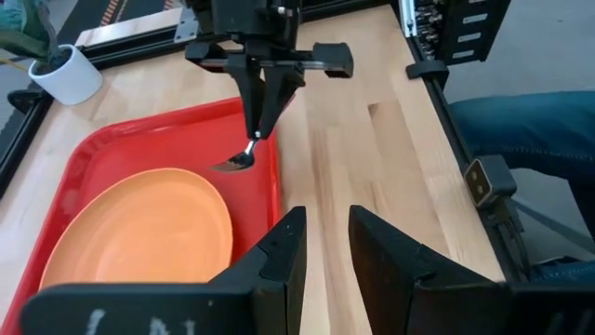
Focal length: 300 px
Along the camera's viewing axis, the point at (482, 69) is 1436 millimeters out.
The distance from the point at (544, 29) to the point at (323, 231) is 1815 millimeters.
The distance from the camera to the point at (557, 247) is 953 millimeters.
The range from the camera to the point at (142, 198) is 432 millimeters.
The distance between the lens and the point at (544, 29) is 1493 millimeters.
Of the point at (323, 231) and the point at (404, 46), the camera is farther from the point at (404, 46).
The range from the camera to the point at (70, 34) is 2441 millimeters.
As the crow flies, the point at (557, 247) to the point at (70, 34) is 3376 millimeters.
